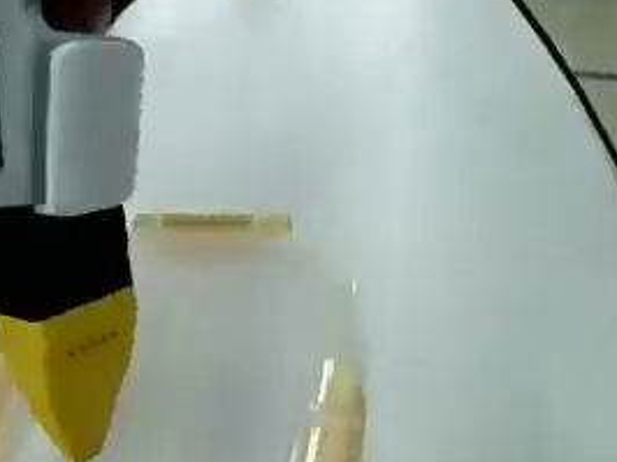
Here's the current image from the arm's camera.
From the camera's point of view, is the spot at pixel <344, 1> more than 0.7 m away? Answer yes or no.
No.

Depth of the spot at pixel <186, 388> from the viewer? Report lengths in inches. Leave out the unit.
8.4

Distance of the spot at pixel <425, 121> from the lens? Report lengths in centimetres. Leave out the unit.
31.7

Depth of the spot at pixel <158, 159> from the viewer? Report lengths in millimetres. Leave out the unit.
331

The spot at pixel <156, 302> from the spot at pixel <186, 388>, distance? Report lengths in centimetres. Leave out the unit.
5.5

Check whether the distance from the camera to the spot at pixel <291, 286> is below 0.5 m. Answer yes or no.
Yes.

